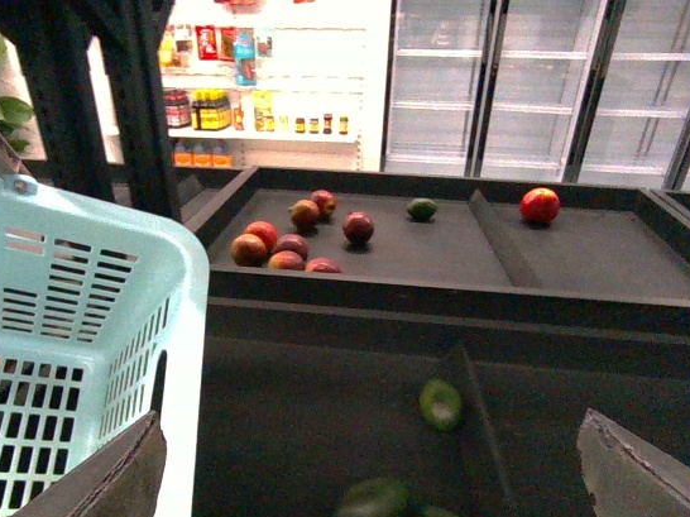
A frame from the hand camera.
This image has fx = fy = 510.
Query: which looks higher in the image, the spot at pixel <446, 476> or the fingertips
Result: the fingertips
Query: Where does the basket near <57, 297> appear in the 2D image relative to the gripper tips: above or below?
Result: above
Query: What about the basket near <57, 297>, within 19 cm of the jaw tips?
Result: no
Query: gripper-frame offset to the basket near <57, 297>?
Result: 21.5 cm left, 12.1 cm down and 27.1 cm forward
